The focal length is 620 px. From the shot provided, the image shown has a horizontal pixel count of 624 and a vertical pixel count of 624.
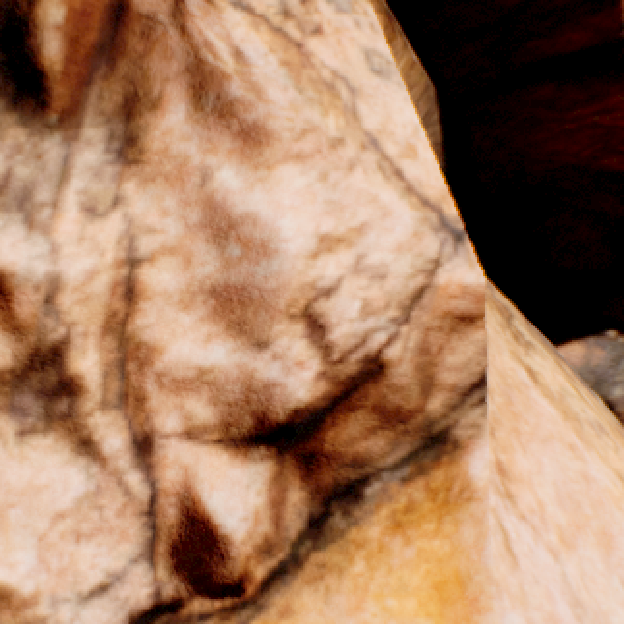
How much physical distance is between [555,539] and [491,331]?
224 cm

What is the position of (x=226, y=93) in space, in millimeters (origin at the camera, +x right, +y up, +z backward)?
(-621, 1516, -4346)

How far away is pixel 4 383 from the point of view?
410 centimetres

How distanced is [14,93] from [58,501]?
2.89m

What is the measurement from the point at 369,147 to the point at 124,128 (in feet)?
6.10

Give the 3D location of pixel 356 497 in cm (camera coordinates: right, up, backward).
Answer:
(31, -143, -480)

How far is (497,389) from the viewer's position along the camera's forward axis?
633 cm

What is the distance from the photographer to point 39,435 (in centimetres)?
421

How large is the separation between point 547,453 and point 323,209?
3203 millimetres

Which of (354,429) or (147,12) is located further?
(354,429)

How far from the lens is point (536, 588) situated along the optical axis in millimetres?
4935

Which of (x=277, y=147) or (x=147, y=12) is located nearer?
(x=147, y=12)

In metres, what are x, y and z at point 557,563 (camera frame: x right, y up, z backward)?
(1.88, -2.00, -5.20)

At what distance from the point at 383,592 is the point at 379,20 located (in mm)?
4771

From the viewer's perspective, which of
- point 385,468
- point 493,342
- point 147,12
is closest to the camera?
point 147,12

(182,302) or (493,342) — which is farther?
(493,342)

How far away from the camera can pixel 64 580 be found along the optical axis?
173 inches

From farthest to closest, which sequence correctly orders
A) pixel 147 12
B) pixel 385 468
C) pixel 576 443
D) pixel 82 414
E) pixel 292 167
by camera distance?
pixel 576 443 > pixel 385 468 > pixel 292 167 > pixel 82 414 > pixel 147 12

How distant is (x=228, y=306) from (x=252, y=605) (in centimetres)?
233

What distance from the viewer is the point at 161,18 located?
13.4ft

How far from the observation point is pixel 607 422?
24.3 ft

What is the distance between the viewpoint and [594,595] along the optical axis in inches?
202

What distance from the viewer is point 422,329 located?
496 cm
